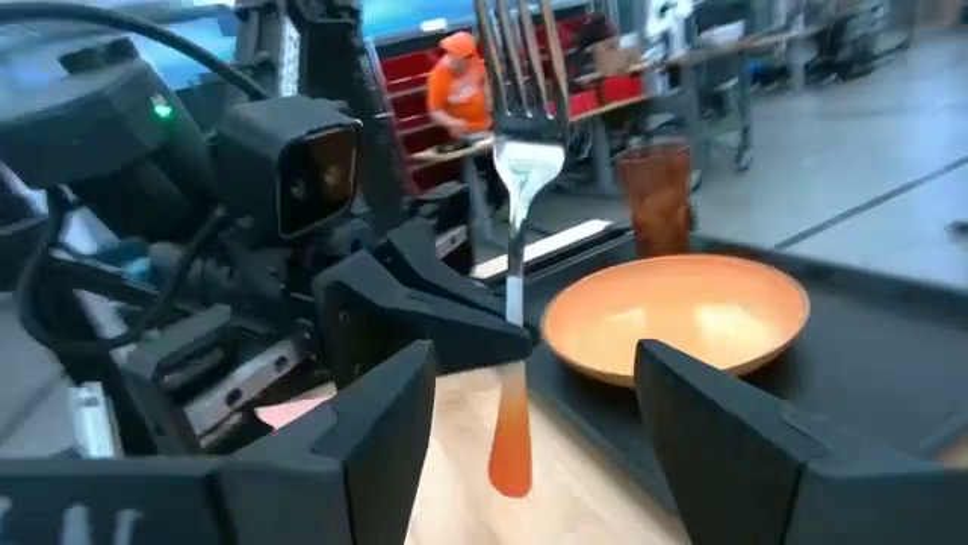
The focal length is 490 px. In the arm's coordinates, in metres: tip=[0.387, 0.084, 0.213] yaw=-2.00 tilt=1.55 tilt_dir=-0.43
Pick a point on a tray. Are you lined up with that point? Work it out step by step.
Tray: pixel (871, 370)
Going straight down, the gripper lands: below the picture
Error right in the picture ≈ 0.234 m
Error up in the picture ≈ 0.228 m
Picture right, in the arm's axes = (cos(yaw), sin(yaw)) = (cos(-2.00), sin(-2.00)) = (-0.416, -0.909)
Picture up, in the arm's axes = (-sin(yaw), cos(yaw)) = (0.909, -0.416)
Move = error right * picture right + error up * picture up = 0.234 * (-0.416, -0.909) + 0.228 * (0.909, -0.416) = (0.110, -0.308) m
Target = tip + move = (0.387, 0.084) + (0.110, -0.308) = (0.497, -0.224) m
Distance to move = sqrt(0.110^2 + (-0.308)^2) = 0.327 m
Lined up (within 0.02 m)? 0.327 >= 0.02, so no
